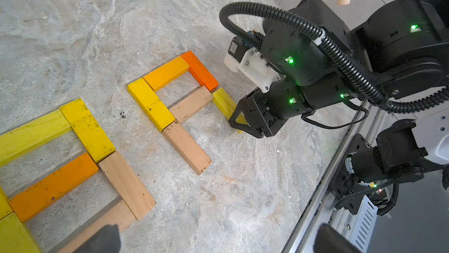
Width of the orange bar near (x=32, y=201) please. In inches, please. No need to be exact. 1
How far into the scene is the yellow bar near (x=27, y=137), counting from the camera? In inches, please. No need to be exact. 10
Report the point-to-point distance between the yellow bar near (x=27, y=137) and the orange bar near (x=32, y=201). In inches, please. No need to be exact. 3
